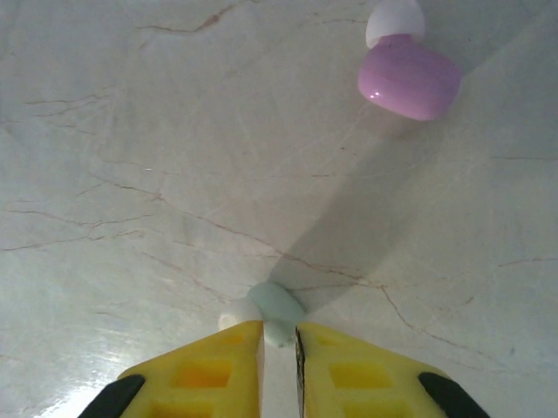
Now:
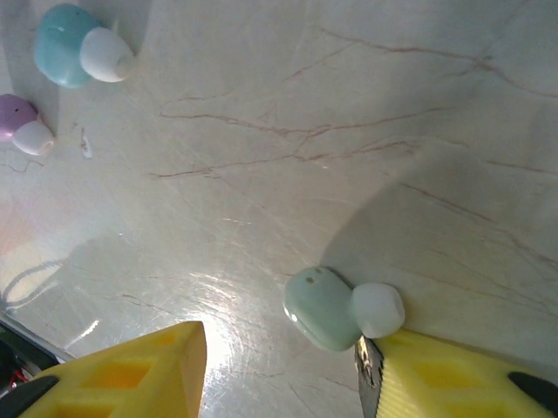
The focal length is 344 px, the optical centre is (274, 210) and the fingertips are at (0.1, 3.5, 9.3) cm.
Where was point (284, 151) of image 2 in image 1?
[81, 234]
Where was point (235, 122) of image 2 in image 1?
[51, 216]
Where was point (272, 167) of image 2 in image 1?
[76, 244]
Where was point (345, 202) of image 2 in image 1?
[118, 263]
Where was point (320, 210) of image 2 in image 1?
[106, 269]
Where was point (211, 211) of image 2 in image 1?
[43, 273]
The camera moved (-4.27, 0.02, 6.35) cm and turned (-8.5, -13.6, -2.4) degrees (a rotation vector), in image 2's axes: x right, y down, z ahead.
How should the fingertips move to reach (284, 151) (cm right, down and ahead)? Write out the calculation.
In image 1: (81, 234)
Lens distortion: small
Corrected for the turn = (81, 234) rotated by (8.5, 13.6, 2.4) degrees = (177, 177)
Parallax in x = 177 − 284 = -107 px
Pixels from centre = 177 − 274 = -97 px
Depth = (focal length × move right − pixels from centre × move ahead) ÷ parallax = (344 × (-4.27) − (-97) × 6.35) ÷ (-107) = (-1468.88 − (-615.95)) ÷ (-107) = -852.93 ÷ (-107) = 8.0 cm
Right of the camera = (x − centre x) × depth ÷ focal length = (284 − 274) × 8.0 ÷ 344 = 0.2 cm
Down from the camera = (y − centre y) × depth ÷ focal length = (151 − 210) × 8.0 ÷ 344 = -1.4 cm
From the fingertips = (right, down, depth) − fingertips = (0.2, -1.4, 8.0) − (0.1, 3.5, 9.3) = (0.1, -4.9, -1.3) cm
Would the fingertips close on that exact spot? no
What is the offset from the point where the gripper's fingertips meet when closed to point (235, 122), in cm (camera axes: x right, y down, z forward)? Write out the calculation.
In image 1: (51, 216)
Lens distortion: small
Corrected for the turn = (51, 216) rotated by (8.5, 13.6, 2.4) degrees = (153, 160)
Parallax in x = 153 − 235 = -82 px
Pixels from centre = 153 − 274 = -121 px
Depth = (focal length × move right − pixels from centre × move ahead) ÷ parallax = (344 × (-4.27) − (-121) × 6.35) ÷ (-82) = (-1468.88 − (-768.35)) ÷ (-82) = -700.53 ÷ (-82) = 8.5 cm
Right of the camera = (x − centre x) × depth ÷ focal length = (235 − 274) × 8.5 ÷ 344 = -1.0 cm
Down from the camera = (y − centre y) × depth ÷ focal length = (122 − 210) × 8.5 ÷ 344 = -2.2 cm
From the fingertips = (right, down, depth) − fingertips = (-1.0, -2.2, 8.5) − (0.1, 3.5, 9.3) = (-1.1, -5.7, -0.8) cm
Would the fingertips close on that exact spot? no
